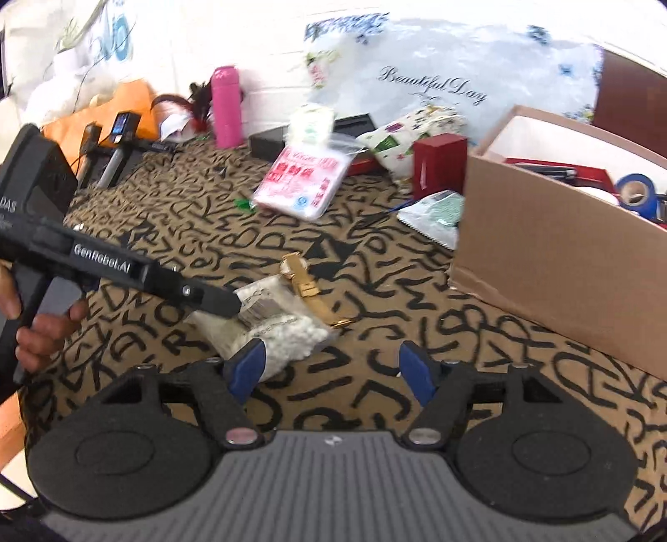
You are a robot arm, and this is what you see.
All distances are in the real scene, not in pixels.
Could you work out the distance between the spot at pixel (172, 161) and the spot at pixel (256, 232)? 42.4 centimetres
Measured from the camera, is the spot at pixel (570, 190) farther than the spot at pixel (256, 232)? no
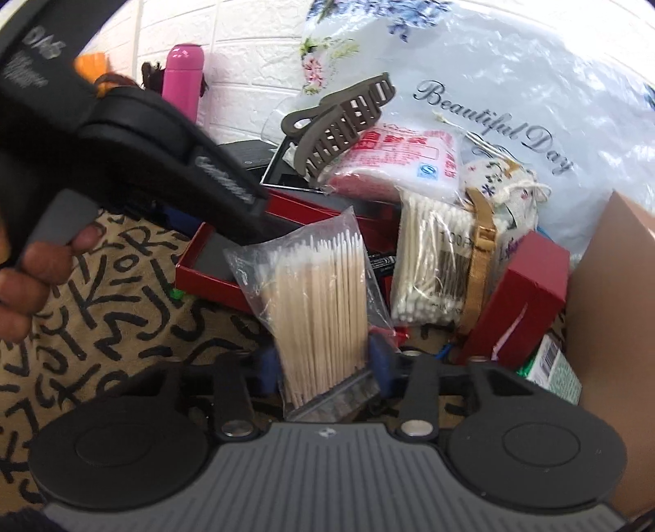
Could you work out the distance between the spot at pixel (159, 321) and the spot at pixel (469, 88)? 31.9 centimetres
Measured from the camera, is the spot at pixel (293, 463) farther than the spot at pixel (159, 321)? no
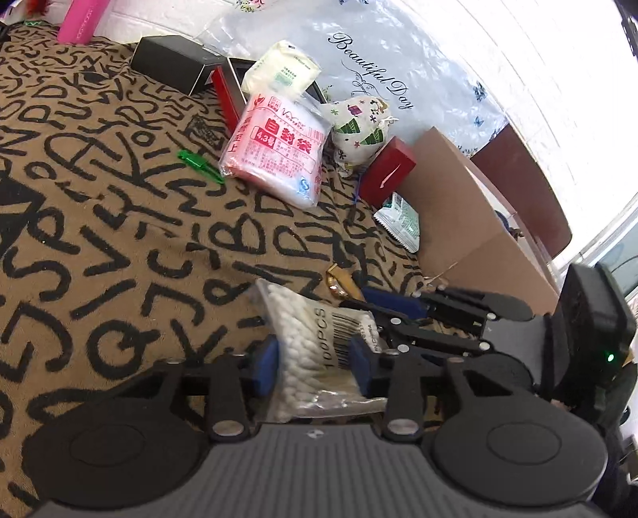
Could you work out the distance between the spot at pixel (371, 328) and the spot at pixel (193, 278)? 10.6 centimetres
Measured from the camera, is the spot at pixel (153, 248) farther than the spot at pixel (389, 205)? no
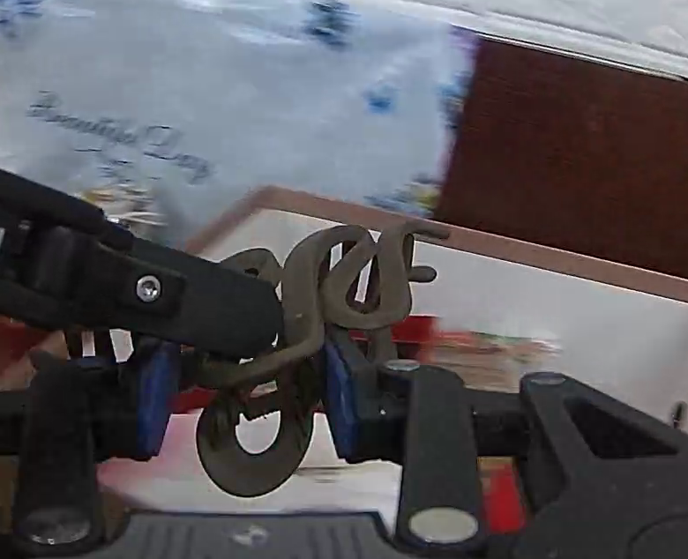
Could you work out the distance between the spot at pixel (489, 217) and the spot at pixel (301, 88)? 14.2 centimetres
